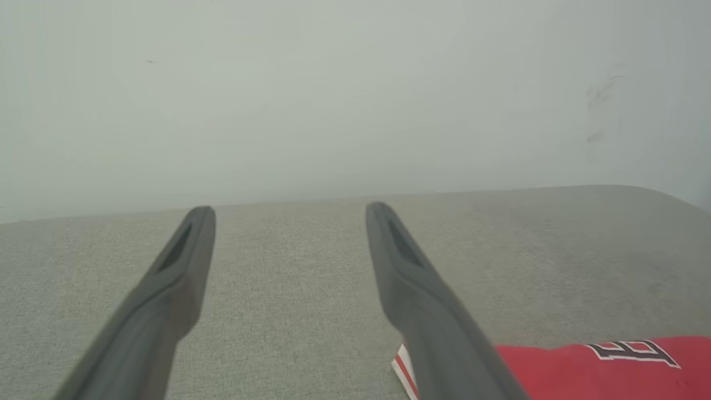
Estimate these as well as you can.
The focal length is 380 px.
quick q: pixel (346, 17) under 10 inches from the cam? no
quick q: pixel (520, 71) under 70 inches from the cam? yes
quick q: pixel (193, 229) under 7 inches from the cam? yes
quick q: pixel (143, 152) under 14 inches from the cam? no
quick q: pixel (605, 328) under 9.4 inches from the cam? no
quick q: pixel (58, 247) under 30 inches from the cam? yes
